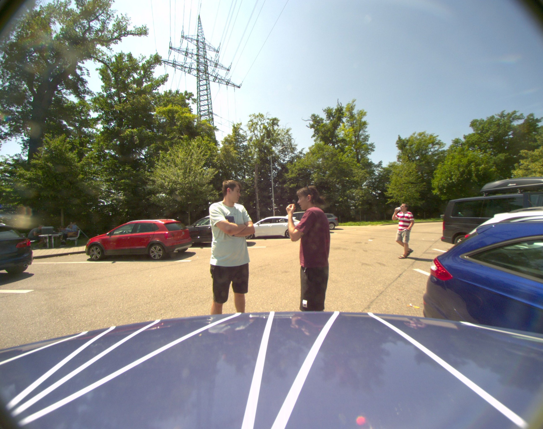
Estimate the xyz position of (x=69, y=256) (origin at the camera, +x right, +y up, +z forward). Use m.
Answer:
(-8.91, -1.74, 8.38)

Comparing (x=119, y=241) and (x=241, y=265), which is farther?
(x=119, y=241)

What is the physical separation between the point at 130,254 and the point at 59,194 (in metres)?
10.0

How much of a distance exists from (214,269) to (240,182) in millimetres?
23844

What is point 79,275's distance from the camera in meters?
5.81

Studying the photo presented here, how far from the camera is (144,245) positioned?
685cm

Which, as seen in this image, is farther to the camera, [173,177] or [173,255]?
[173,177]

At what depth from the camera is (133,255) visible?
6.86 m

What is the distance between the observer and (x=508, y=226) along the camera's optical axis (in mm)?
3342

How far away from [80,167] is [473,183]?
3841 cm

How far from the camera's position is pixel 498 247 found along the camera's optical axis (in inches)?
59.4

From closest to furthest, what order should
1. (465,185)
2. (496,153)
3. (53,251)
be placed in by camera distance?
(53,251)
(465,185)
(496,153)

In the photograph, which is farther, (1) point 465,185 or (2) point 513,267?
(1) point 465,185

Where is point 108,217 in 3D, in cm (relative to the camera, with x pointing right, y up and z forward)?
(-1635, -13, 1897)

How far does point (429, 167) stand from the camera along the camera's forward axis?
38.6 metres

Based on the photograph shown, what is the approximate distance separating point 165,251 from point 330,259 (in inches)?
259

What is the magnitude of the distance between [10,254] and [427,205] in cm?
4756

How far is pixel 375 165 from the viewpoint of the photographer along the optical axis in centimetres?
3915

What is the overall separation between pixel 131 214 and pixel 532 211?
83.9 ft

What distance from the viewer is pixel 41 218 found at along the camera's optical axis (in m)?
15.8

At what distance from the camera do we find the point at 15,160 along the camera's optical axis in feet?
59.5

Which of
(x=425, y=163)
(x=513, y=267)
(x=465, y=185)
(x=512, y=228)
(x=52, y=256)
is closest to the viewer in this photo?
(x=513, y=267)

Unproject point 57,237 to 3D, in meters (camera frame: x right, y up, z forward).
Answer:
(-11.36, -1.11, 10.05)
